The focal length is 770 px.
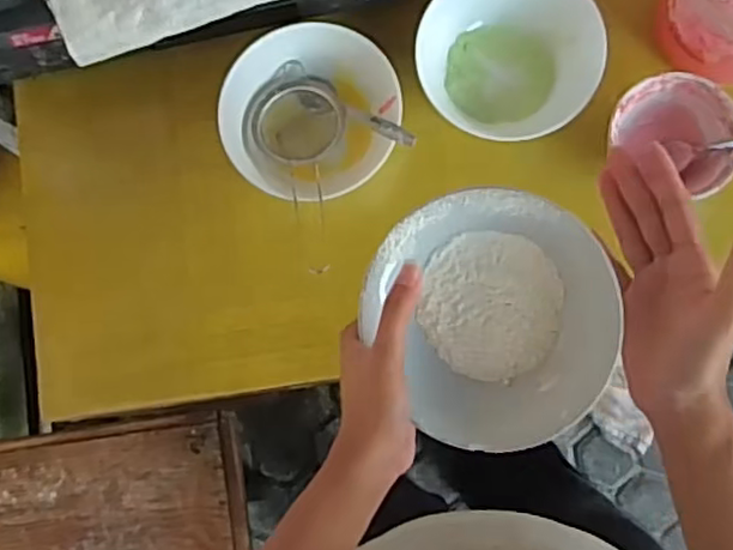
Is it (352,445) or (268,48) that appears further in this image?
(268,48)

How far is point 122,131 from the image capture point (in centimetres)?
67.7

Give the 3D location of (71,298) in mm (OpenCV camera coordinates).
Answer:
(-253, 21, 661)

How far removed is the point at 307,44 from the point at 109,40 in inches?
6.19

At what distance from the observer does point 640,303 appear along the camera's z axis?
45.6 cm

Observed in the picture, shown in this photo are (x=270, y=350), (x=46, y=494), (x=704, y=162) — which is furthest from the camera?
(x=46, y=494)

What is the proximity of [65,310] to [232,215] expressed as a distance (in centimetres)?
16.5

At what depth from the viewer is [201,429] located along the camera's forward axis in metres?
0.903

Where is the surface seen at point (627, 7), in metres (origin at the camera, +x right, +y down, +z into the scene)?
(0.215, -0.220, 0.644)

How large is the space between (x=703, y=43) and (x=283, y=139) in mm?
338

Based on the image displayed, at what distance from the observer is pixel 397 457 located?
1.400ft

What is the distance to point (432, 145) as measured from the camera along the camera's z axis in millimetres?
670

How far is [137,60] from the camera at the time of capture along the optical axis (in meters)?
0.676

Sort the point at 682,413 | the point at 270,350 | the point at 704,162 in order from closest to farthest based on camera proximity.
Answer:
1. the point at 682,413
2. the point at 704,162
3. the point at 270,350

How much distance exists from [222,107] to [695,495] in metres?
0.448

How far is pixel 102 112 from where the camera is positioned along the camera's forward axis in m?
0.675

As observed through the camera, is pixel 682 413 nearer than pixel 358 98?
Yes

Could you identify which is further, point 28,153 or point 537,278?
point 28,153

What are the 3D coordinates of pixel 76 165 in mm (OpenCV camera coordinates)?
(-253, -95, 674)

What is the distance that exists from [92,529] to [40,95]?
1.650ft

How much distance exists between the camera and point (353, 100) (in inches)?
25.85

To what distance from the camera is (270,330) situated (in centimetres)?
65.9

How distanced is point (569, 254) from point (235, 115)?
1.095ft
